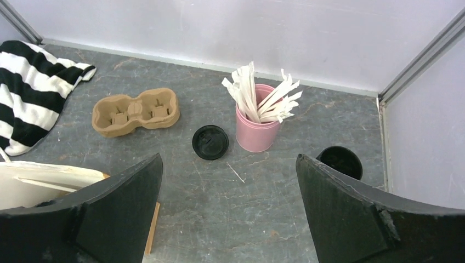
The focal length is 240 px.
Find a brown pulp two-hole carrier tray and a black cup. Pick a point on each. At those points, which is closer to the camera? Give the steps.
Brown pulp two-hole carrier tray: pixel (123, 112), depth: about 64.7 cm
Black cup: pixel (338, 157), depth: about 49.9 cm
Comparison: 49.9 < 64.7
Closer to the camera: black cup
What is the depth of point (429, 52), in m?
0.553
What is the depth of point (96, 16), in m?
0.694
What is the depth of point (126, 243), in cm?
9.9
